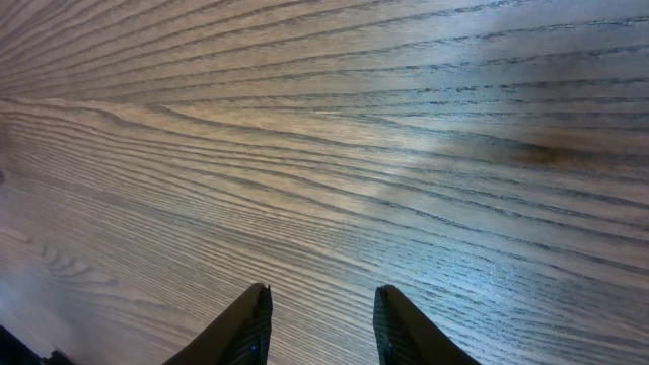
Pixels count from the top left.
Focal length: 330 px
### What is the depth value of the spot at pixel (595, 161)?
Roughly 4.1 inches

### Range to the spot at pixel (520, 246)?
Roughly 4.9 inches

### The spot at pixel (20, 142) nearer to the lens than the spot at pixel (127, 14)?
No

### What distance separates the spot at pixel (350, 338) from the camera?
Roughly 7.1 inches

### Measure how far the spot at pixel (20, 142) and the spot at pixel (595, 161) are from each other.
Roughly 17.3 inches

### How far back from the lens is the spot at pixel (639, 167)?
Roughly 3.9 inches

